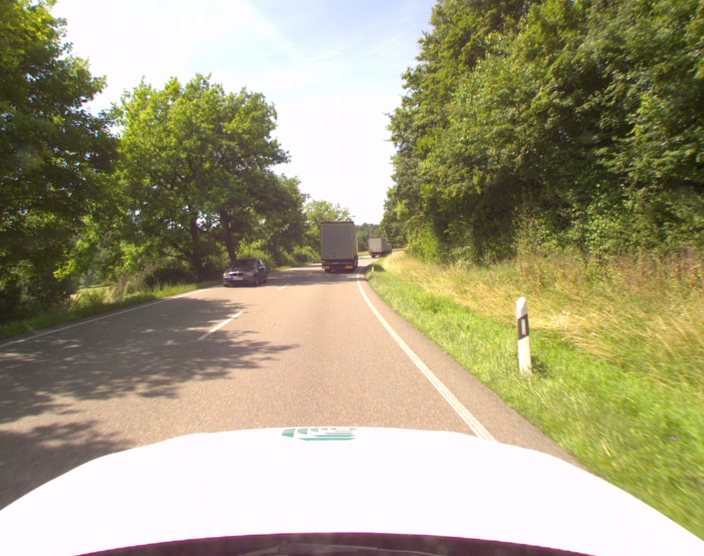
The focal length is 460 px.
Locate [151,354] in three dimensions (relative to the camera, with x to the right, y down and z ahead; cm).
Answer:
(-320, 118, 708)

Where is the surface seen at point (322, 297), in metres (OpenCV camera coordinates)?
(-1.15, 0.66, 16.72)

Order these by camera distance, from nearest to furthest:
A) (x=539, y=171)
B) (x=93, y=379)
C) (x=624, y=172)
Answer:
(x=93, y=379), (x=624, y=172), (x=539, y=171)

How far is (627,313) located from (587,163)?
261 inches

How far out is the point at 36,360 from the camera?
22.4 ft

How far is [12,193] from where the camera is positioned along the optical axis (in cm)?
1332

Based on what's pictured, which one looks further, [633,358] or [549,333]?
[549,333]

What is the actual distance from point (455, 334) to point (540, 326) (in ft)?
7.03

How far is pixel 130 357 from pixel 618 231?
1059cm

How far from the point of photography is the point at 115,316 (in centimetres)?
1194

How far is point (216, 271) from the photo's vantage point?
108 ft

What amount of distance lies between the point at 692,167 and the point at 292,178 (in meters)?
45.9

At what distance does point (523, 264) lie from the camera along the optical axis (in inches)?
588

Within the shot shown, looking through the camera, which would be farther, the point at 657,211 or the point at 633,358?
the point at 657,211

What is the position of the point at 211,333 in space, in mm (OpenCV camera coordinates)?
(-2830, 1088, 9036)

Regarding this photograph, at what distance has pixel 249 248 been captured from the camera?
47909 millimetres

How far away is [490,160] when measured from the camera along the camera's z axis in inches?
611

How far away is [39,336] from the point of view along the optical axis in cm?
906

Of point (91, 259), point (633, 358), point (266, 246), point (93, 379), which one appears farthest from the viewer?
point (266, 246)

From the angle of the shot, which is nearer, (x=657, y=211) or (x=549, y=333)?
(x=549, y=333)

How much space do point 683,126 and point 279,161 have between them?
22.5 m

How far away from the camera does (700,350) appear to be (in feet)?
17.6

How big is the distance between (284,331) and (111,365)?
337cm
